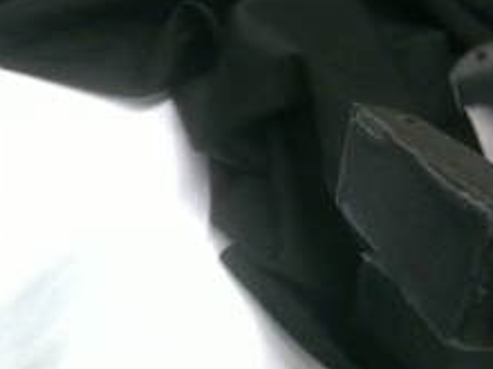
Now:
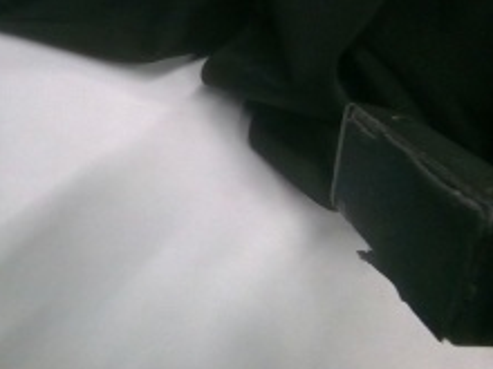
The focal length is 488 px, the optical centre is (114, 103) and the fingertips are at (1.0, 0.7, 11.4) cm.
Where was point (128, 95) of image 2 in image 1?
[122, 122]
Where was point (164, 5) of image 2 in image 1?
[153, 43]
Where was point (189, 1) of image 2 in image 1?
[174, 39]
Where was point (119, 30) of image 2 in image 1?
[113, 66]
